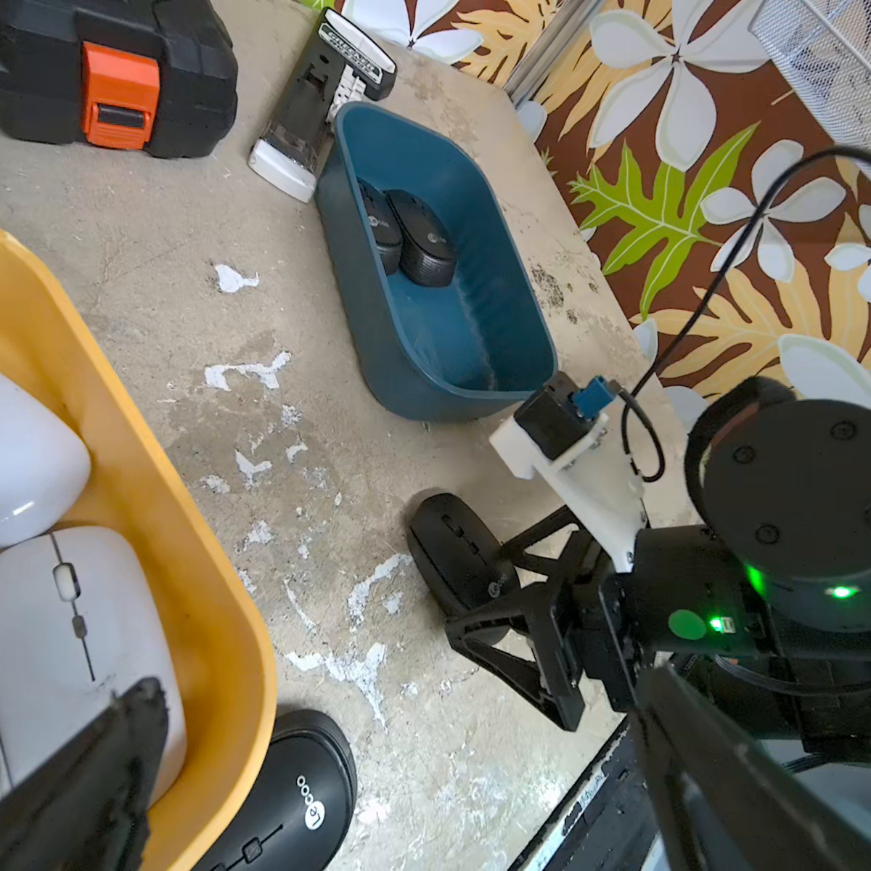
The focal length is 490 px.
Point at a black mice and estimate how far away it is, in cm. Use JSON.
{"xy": [430, 255], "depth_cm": 41.8}
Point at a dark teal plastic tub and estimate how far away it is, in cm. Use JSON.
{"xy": [454, 346], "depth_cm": 43.4}
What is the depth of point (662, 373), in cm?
73.0
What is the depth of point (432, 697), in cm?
29.6
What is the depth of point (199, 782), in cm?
18.2
